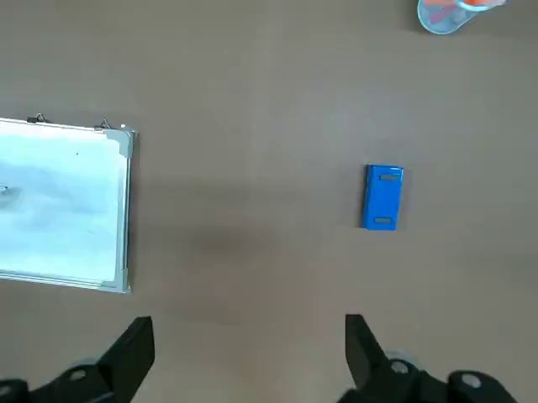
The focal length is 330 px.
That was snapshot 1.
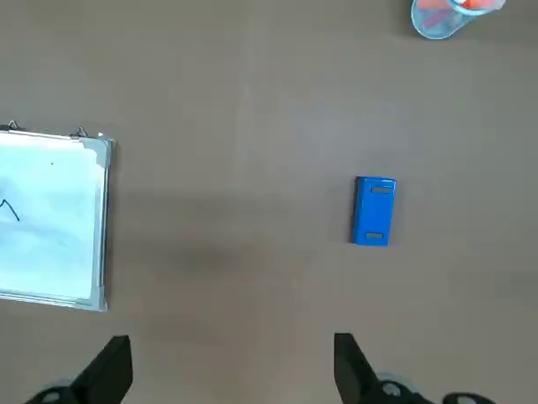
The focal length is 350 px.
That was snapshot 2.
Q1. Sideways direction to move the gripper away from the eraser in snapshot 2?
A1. left

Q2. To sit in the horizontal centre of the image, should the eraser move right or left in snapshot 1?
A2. left

